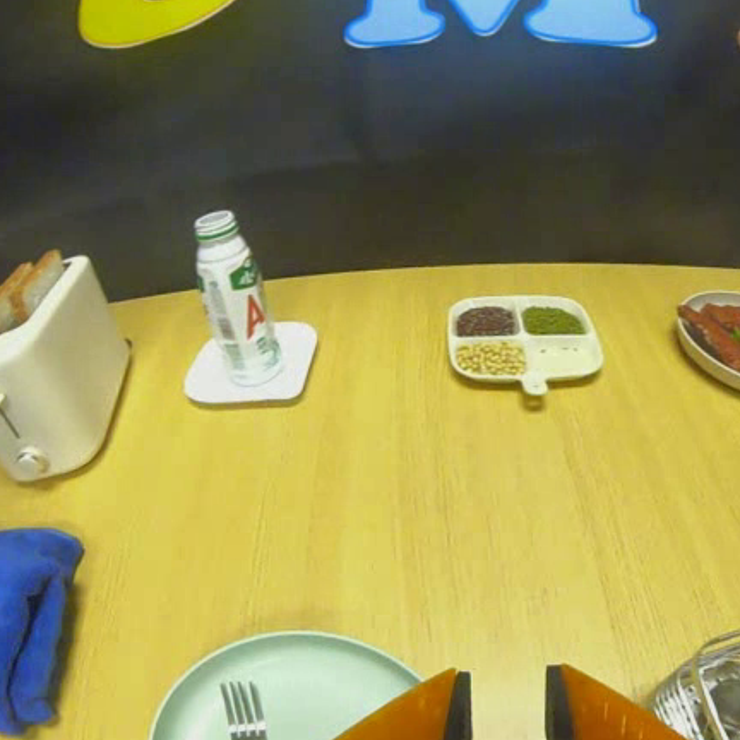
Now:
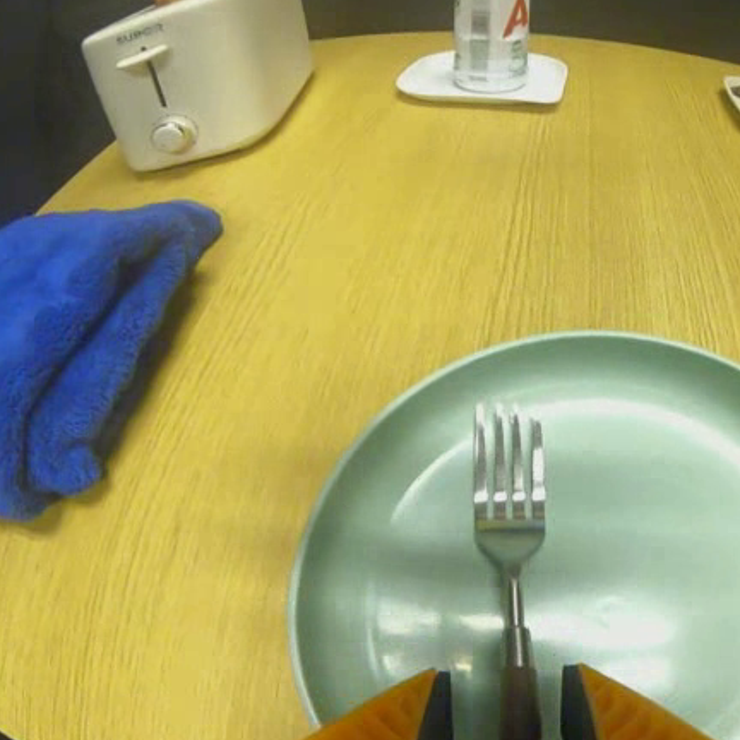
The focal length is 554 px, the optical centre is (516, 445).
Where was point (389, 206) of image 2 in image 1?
[180, 526]
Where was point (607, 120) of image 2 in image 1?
[340, 401]
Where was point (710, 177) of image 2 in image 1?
[408, 449]
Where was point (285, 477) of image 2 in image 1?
[148, 717]
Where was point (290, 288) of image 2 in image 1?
[130, 597]
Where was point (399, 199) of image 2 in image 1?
[186, 519]
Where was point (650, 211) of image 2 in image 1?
[350, 503]
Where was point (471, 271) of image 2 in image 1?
[229, 580]
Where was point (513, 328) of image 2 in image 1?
[253, 621]
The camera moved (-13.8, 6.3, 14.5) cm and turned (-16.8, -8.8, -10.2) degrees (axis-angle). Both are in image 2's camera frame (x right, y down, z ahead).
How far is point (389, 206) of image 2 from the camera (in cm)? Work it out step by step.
In image 1: (180, 526)
Lens distortion: too large to triangulate
Depth by eye ≈ 26.9 cm
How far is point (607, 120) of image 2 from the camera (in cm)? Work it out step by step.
In image 1: (340, 401)
Lens distortion: too large to triangulate
Depth by eye ≈ 33.7 cm
